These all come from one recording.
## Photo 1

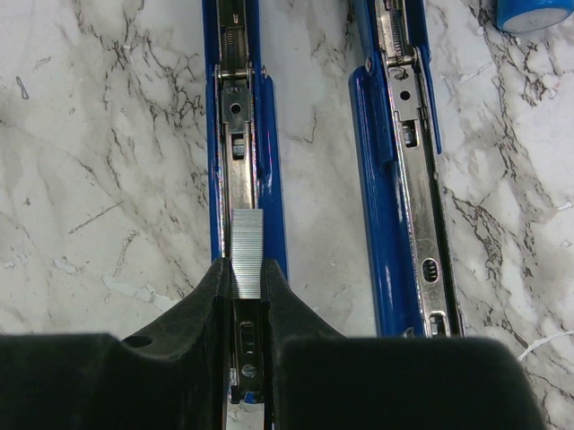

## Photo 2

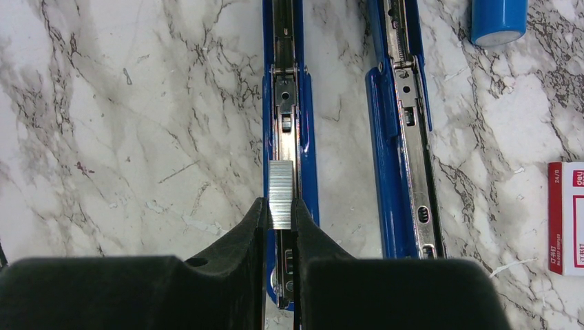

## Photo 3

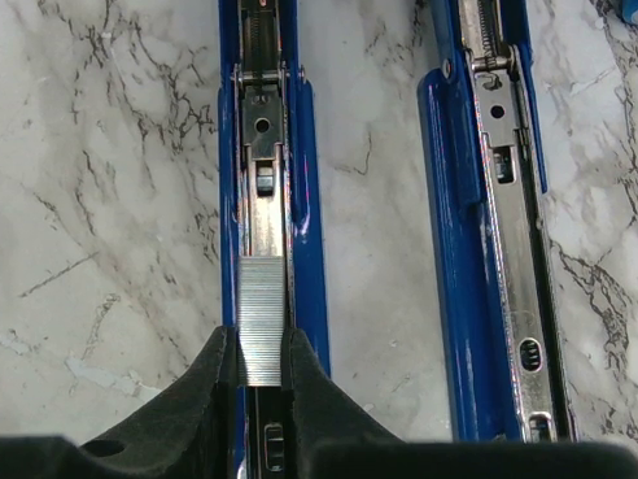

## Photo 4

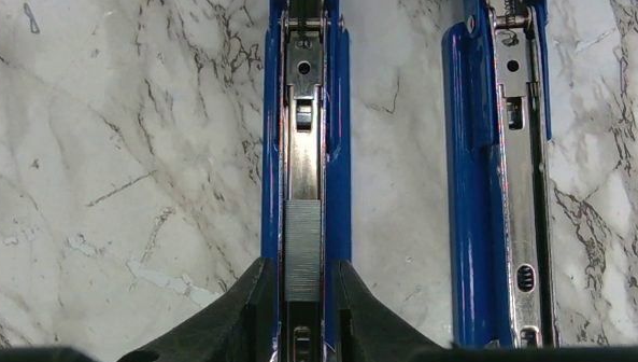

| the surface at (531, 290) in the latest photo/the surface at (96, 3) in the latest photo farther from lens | The surface at (96, 3) in the latest photo. |
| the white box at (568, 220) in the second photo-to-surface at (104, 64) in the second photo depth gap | 30 millimeters. |
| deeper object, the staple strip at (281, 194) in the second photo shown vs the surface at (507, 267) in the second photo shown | The surface at (507, 267) in the second photo shown. |
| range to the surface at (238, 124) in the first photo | 159 millimeters. |
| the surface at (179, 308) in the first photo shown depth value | 93 millimeters. |
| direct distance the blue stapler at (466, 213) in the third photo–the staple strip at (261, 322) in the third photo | 74 millimeters. |
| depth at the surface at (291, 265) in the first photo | 185 millimeters. |
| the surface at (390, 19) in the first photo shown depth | 162 millimeters. |
